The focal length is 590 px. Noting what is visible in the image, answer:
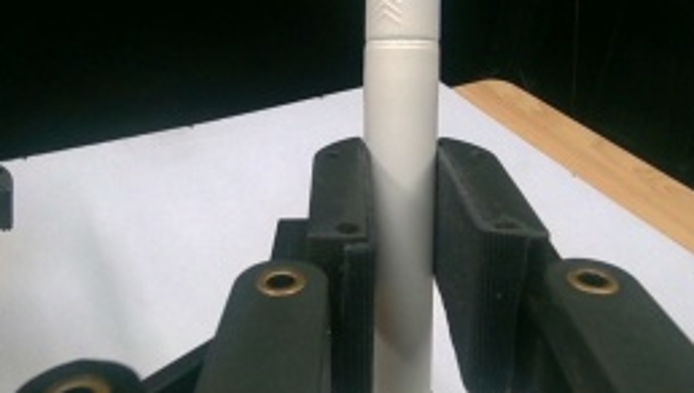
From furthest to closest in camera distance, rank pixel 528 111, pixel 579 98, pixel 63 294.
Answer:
1. pixel 579 98
2. pixel 528 111
3. pixel 63 294

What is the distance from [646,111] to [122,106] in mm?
1390

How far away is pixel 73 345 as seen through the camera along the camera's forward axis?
12.14 inches

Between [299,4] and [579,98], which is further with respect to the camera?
[579,98]

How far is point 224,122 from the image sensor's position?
503 millimetres

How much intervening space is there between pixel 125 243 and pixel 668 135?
1.586 m

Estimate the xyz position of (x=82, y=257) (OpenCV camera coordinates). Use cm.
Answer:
(-16.3, 3.7, 36.0)

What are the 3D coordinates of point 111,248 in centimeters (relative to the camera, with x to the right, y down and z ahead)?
(-14.8, 3.3, 36.8)

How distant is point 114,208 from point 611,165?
408 millimetres

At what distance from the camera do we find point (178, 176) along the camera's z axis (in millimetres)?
436

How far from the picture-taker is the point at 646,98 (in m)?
1.560

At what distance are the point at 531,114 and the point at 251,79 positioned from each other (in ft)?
1.320

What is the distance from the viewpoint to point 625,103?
1.589 m

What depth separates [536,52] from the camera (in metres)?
1.441

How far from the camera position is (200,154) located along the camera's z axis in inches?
18.10

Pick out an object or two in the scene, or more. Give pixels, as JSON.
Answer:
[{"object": "white pen", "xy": [404, 98]}]

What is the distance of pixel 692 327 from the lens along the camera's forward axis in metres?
0.343

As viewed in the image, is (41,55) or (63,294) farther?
(41,55)
